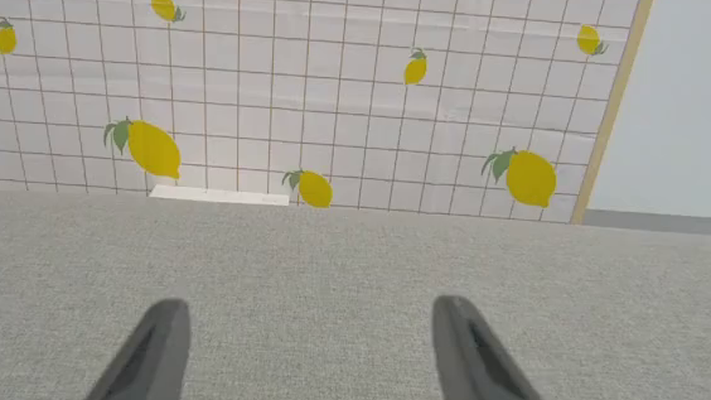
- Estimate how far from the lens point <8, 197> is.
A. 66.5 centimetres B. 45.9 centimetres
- B
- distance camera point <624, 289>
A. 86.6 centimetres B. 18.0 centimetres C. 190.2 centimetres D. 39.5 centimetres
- D
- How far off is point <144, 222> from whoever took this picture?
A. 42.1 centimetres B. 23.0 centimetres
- A
